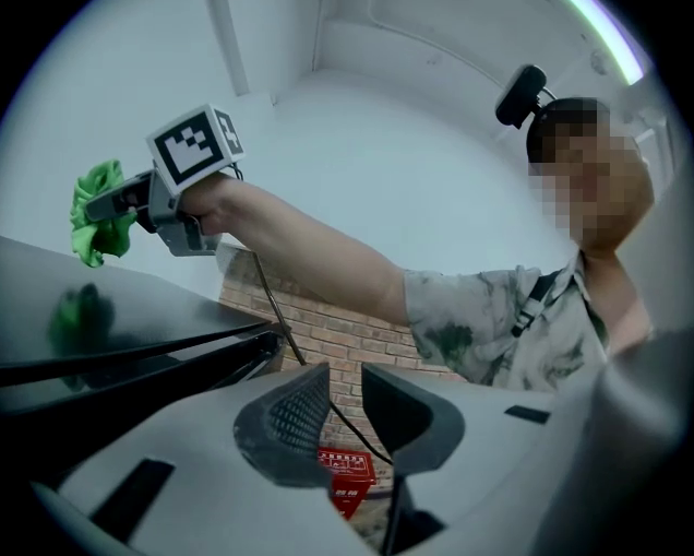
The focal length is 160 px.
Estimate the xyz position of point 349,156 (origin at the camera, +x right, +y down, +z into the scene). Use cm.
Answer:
(1.3, -58.0, 68.7)

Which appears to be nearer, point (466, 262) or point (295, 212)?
point (295, 212)

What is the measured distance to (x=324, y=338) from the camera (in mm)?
717

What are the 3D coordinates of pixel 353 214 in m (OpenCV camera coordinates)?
(0.024, -0.256, 0.640)

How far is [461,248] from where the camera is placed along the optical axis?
70.2cm

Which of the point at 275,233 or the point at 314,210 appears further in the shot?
the point at 314,210

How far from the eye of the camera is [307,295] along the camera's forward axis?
732mm

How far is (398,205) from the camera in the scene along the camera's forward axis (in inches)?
26.72

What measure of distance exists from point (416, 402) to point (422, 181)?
0.928m

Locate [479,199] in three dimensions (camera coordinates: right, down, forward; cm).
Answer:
(79.8, -47.8, 78.2)

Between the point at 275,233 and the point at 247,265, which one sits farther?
the point at 247,265

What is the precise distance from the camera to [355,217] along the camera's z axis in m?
0.640

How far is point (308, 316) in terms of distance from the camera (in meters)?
0.721

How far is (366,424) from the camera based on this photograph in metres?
0.680

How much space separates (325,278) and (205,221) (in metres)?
0.160

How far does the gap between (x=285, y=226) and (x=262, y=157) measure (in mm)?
749

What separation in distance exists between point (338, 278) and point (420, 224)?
0.645 meters

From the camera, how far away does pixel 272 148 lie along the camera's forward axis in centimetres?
63.9

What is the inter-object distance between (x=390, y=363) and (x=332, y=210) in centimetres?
74.7

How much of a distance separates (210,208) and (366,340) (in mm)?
742

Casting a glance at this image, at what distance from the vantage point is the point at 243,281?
2.300ft
